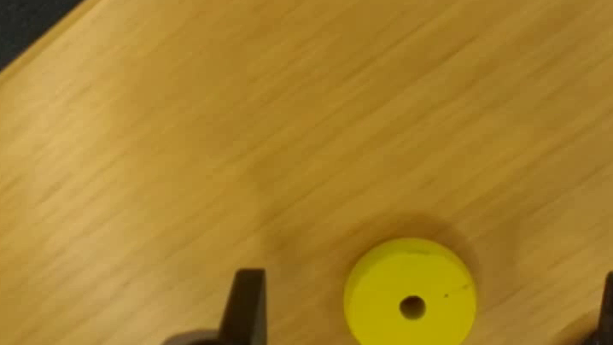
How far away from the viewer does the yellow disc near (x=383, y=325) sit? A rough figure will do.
17 centimeters
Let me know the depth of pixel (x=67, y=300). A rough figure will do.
18 centimeters
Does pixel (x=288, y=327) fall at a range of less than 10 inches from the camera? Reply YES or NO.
YES
